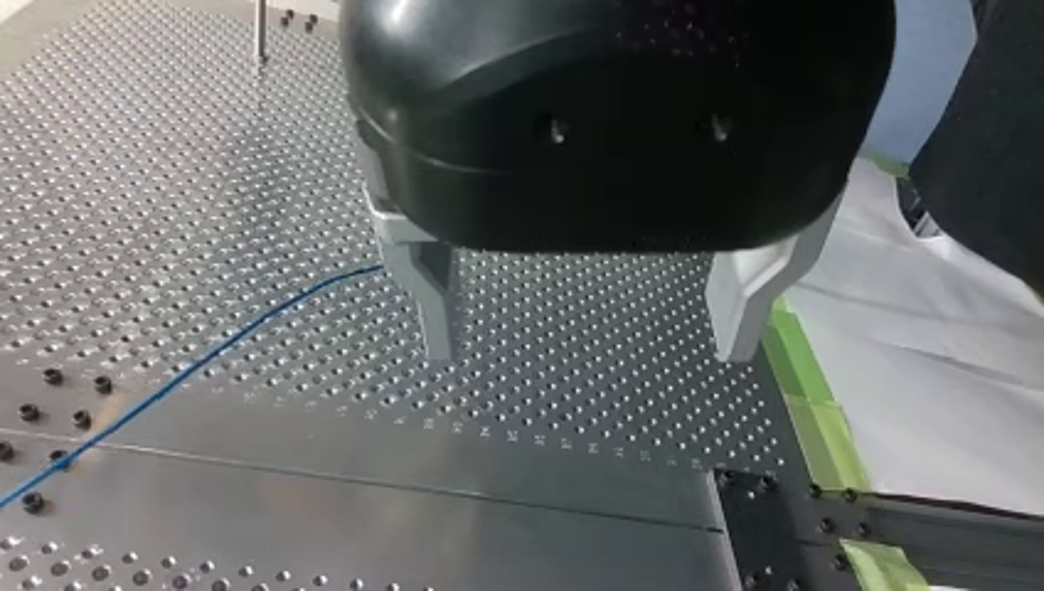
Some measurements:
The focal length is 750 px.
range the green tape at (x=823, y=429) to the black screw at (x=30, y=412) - 57 cm
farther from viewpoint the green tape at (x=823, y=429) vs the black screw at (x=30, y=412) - the green tape
